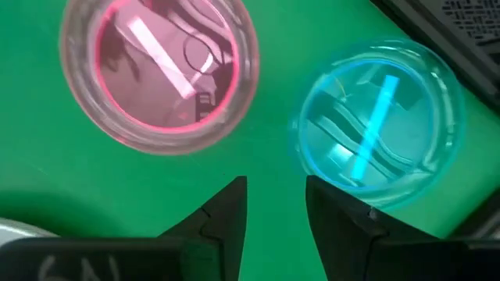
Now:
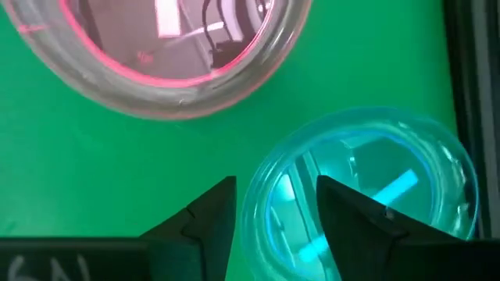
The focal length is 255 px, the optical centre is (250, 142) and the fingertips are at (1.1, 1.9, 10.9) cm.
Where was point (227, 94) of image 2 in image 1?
[238, 109]
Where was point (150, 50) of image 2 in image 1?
[176, 108]
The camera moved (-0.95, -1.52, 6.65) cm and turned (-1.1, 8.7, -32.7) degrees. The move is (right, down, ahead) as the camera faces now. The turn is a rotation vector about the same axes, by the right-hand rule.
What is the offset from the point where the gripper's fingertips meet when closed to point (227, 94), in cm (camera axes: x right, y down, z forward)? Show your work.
Match in image 1: (238, 109)
Lens distortion: small
Corrected for the turn = (238, 109) rotated by (1.1, -8.7, 32.7) degrees = (222, 92)
Shift in x = 222 − 227 = -5 px, too small to triangulate
Estimated depth ≈ 14.9 cm
Right of the camera = (x − centre x) × depth ÷ focal length = (227 − 250) × 14.9 ÷ 255 = -1.3 cm
Down from the camera = (y − centre y) × depth ÷ focal length = (94 − 142) × 14.9 ÷ 255 = -2.8 cm
From the fingertips = (right, down, depth) − fingertips = (-1.3, -2.8, 14.9) − (1.1, 1.9, 10.9) = (-2.4, -4.7, 4.0) cm
Between the fingers? no
